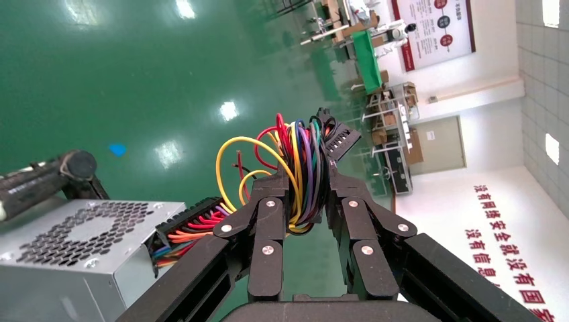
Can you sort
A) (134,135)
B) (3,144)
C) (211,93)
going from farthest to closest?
(211,93) > (134,135) > (3,144)

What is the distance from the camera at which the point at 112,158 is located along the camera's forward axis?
54.93 inches

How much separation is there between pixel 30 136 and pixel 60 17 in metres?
0.57

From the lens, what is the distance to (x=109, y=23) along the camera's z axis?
1.49 m

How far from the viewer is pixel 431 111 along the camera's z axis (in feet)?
24.32

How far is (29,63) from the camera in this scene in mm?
1148

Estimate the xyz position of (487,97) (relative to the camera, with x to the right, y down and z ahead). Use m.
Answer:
(4.824, -1.598, 6.961)

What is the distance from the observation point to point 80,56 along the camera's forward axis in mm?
1334

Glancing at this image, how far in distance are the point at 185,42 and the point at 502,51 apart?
7.50 metres

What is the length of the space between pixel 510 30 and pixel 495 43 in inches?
13.90

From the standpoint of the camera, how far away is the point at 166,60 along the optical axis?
71.36 inches

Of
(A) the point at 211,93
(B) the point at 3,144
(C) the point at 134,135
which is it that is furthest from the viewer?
(A) the point at 211,93

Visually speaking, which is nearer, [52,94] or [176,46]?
[52,94]

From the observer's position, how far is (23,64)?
3.704 feet

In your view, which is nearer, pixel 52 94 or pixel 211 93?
pixel 52 94

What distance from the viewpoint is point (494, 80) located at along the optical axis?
22.656ft

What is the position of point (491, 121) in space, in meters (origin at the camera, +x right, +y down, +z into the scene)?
(5.119, -1.075, 7.241)

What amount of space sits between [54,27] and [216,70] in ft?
3.66

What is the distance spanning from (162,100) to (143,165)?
1.394 ft

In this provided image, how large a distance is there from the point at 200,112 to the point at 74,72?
2.647 ft

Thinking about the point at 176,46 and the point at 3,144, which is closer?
the point at 3,144

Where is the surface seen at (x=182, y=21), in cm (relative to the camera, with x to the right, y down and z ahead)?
(-71.4, -98.1, 200.4)

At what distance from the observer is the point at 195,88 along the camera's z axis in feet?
6.60
